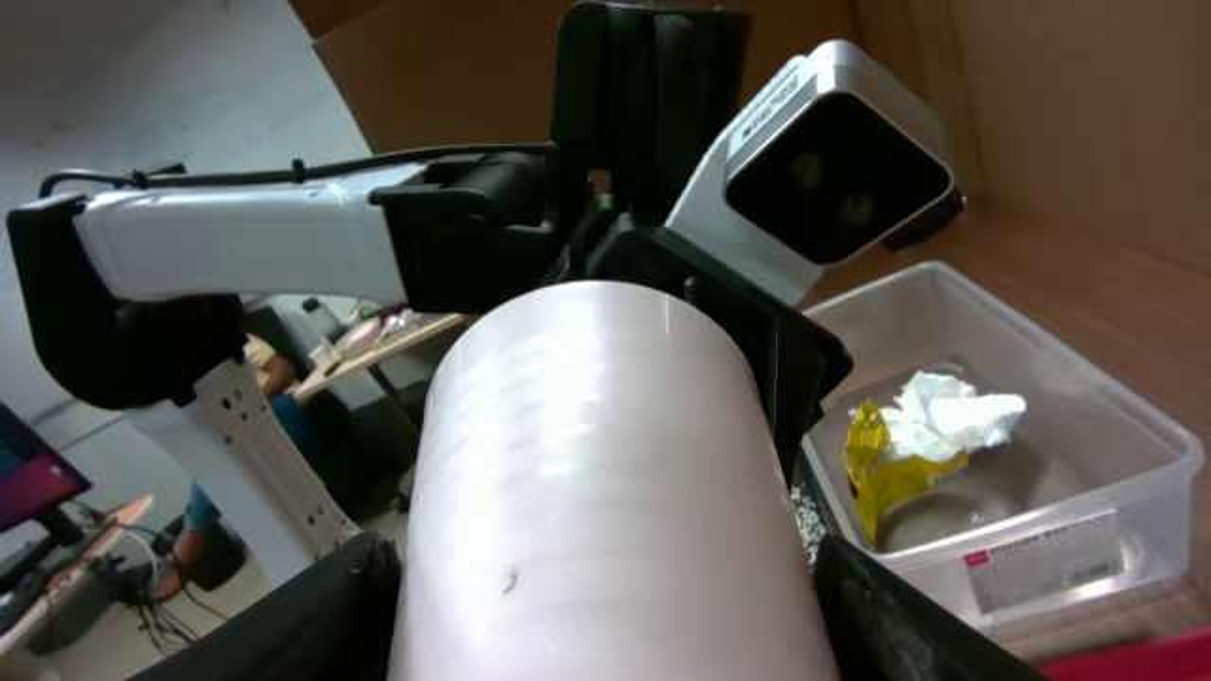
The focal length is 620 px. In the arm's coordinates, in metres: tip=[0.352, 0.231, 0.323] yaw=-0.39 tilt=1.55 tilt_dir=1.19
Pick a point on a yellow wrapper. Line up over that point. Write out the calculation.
Yellow wrapper: pixel (875, 471)
Going straight down, the gripper lands at: (598, 564)
Offset right in the picture ≈ 0.095 m
Offset up in the picture ≈ 0.316 m
Picture right, in the arm's axes = (cos(yaw), sin(yaw)) = (cos(-0.39), sin(-0.39)) = (0.925, -0.380)
Picture up, in the arm's axes = (-sin(yaw), cos(yaw)) = (0.380, 0.925)
Move = offset right × picture right + offset up × picture up = 0.095 × (0.925, -0.380) + 0.316 × (0.380, 0.925) = (0.208, 0.256) m
Goal = tip + move = (0.352, 0.231) + (0.208, 0.256) = (0.560, 0.487) m
Length of the move = √(0.208² + 0.256²) = 0.330 m
Already lined up (within 0.02 m)? 0.330 ≥ 0.02, so no
